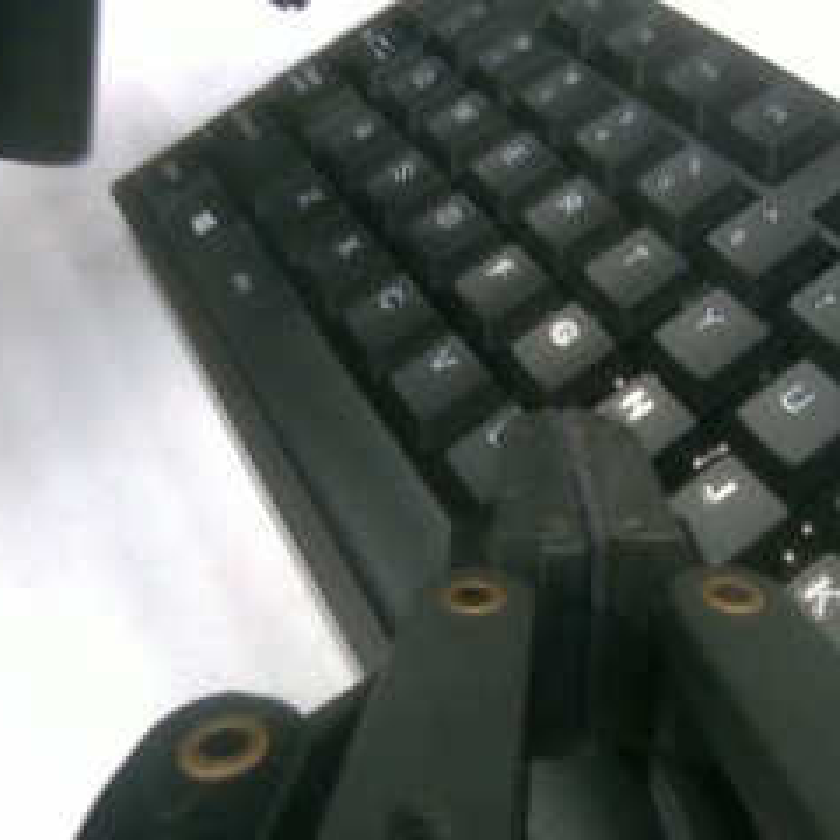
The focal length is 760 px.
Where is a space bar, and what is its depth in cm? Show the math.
Location: (383, 516)
Edge pixels: (305, 482), (390, 433)
Span in the image = sqrt((390 - 305)**2 + (482 - 433)**2) = 98 px
True span ~ 1.7 cm
Distance from the camera = focal length * true span / span in the image = 760 * 1.7 / 98 = 13.2 cm
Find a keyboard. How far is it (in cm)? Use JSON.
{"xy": [537, 208], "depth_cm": 14.3}
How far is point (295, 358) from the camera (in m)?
0.141
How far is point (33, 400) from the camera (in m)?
0.176
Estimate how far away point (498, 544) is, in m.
0.074
